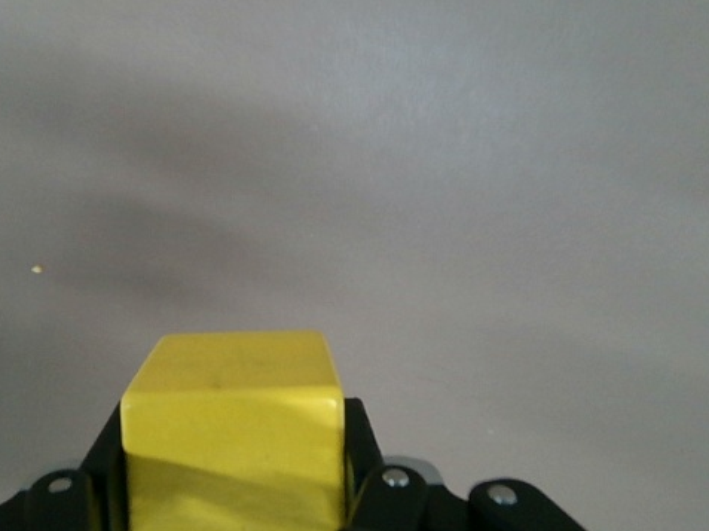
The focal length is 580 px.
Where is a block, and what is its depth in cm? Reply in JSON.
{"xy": [234, 415], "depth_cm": 12.6}
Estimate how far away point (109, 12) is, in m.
0.327
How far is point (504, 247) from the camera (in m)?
0.343
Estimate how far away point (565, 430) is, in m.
0.365
